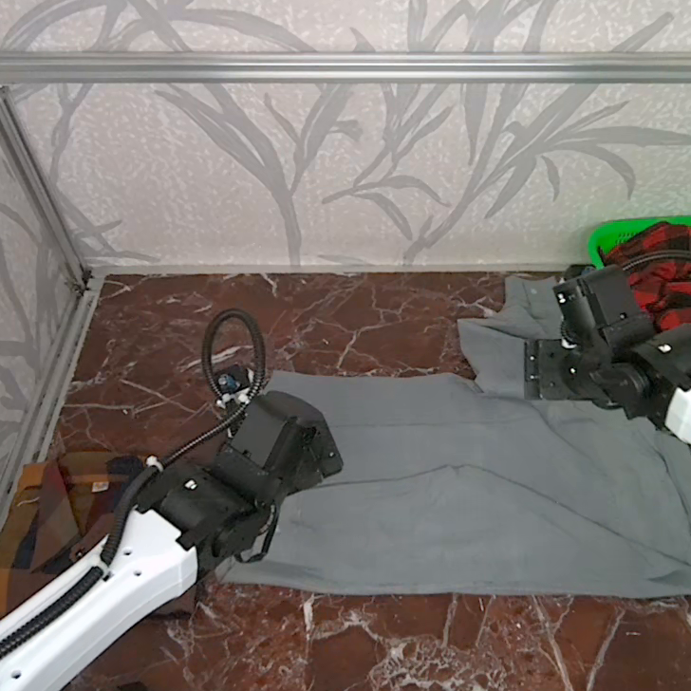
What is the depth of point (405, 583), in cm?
89.3
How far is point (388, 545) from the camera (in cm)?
91.7
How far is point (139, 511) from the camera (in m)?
0.540
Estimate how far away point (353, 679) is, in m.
0.823
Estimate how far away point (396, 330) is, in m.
1.171
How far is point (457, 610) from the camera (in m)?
0.874
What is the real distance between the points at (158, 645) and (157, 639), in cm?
0.8
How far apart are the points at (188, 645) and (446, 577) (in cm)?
32.9
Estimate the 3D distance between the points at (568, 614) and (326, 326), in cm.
56.9
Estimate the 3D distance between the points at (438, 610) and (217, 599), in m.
0.279
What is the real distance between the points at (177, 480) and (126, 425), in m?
0.538
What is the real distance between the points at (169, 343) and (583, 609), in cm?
74.1
